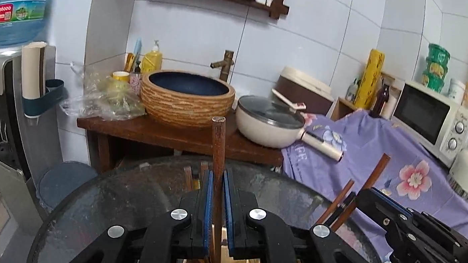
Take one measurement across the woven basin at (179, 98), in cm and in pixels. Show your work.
Actual span ≈ 34.4 cm
Edges: (140, 92), (231, 106)
Span in pixels = √((231 - 140)² + (106 - 92)²) = 92 px
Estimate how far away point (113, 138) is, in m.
0.732
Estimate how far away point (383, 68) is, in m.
0.922
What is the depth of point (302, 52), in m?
1.024
